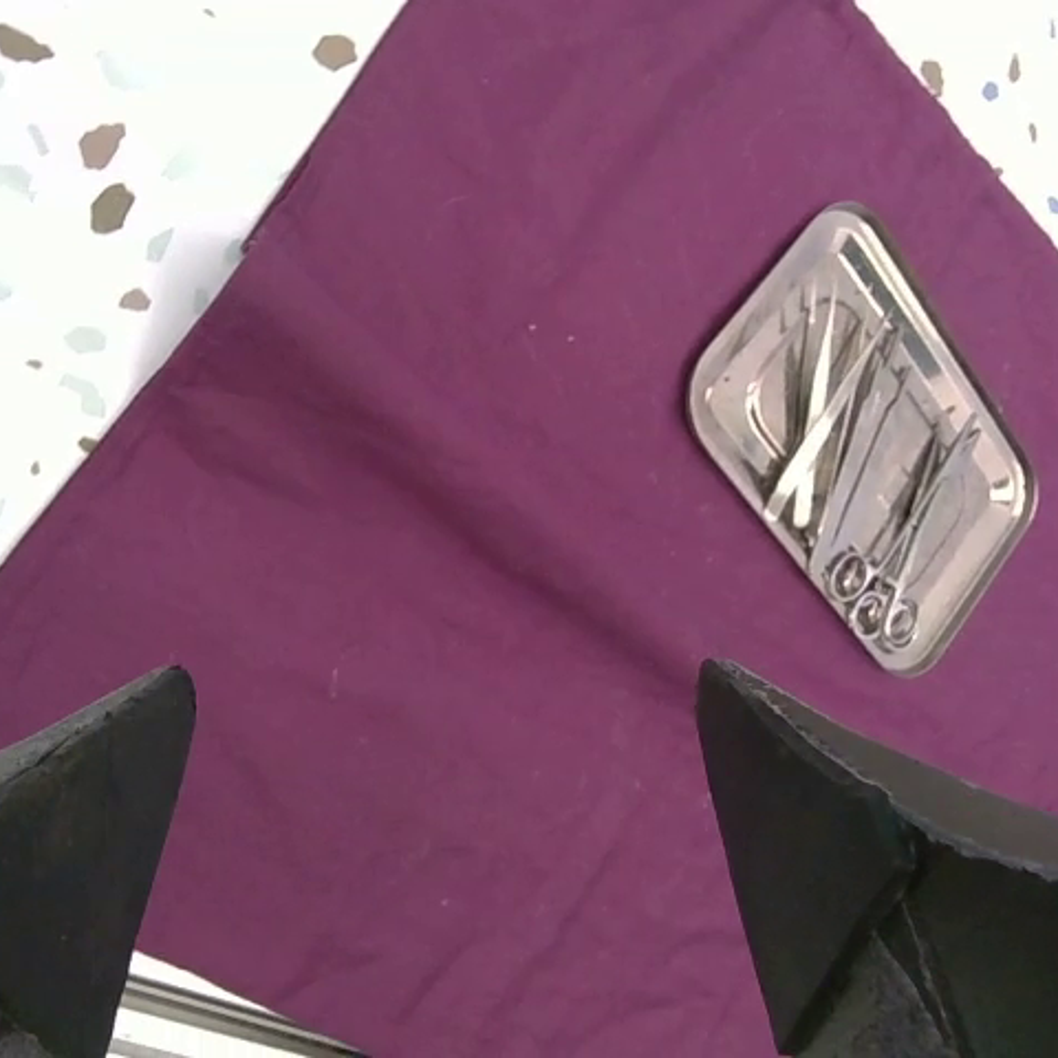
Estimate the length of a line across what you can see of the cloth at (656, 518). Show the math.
Real span ≈ 57.8 cm
Endpoints: (292, 1015), (949, 122)
Span in pixels = √((949 - 292)² + (1015 - 122)²) = 1109 px
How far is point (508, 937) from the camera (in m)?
0.412
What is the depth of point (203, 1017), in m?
0.357
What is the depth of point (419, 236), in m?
0.368
